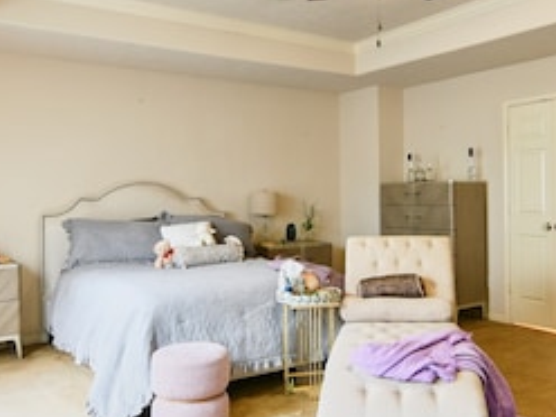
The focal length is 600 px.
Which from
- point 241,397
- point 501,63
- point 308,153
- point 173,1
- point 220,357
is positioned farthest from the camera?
point 308,153

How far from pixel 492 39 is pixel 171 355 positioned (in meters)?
3.49

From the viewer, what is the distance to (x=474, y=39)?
4.86m

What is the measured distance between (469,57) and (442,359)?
3.41m

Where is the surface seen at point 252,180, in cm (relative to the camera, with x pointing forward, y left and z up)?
(659, 25, 31)

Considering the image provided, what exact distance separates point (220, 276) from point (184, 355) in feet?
3.06

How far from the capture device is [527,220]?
5635 mm

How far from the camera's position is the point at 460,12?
4901 millimetres

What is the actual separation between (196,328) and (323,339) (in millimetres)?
942

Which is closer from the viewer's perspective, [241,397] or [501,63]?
[241,397]

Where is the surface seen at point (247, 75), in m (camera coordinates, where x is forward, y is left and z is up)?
(6.07, 0.28, 1.35)

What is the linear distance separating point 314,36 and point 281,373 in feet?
10.5

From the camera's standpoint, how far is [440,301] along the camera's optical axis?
12.6 ft

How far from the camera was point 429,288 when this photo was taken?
13.4 feet

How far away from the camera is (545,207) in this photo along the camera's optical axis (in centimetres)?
546

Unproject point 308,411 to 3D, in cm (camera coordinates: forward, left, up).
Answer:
(358, -20, -122)

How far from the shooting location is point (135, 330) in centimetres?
354

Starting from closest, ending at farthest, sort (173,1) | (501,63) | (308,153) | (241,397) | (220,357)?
(220,357) < (241,397) < (173,1) < (501,63) < (308,153)

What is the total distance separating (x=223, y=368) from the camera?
3.28m

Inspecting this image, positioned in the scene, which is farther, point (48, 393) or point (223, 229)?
point (223, 229)

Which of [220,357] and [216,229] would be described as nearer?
[220,357]

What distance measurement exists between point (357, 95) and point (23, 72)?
3554mm

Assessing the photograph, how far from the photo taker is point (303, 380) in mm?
4103
